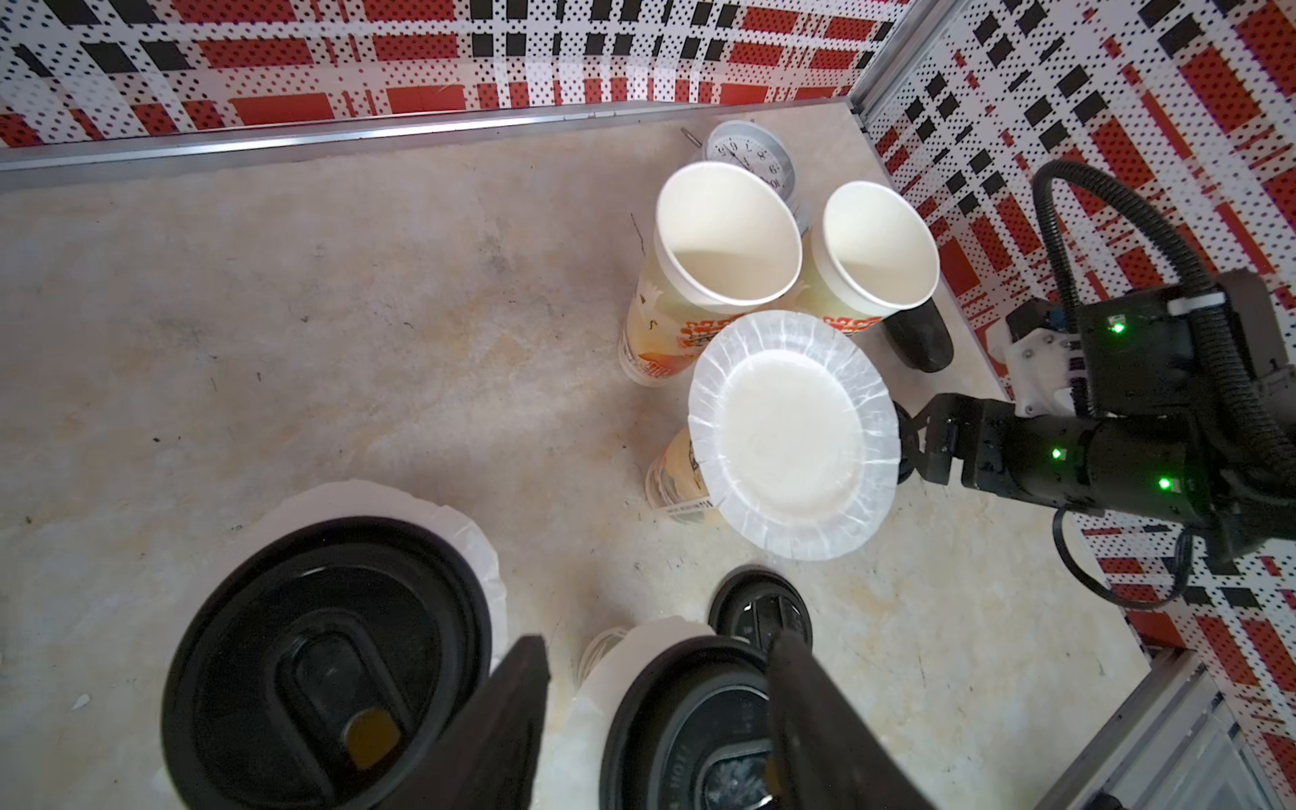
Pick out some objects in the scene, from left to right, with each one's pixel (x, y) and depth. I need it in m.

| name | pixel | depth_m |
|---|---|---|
| black plastic lid | [328, 665] | 0.137 |
| black plastic lid | [690, 731] | 0.160 |
| paper cup | [725, 246] | 0.315 |
| round white dial | [751, 147] | 0.466 |
| black plastic lid | [753, 603] | 0.355 |
| paper cup | [869, 257] | 0.337 |

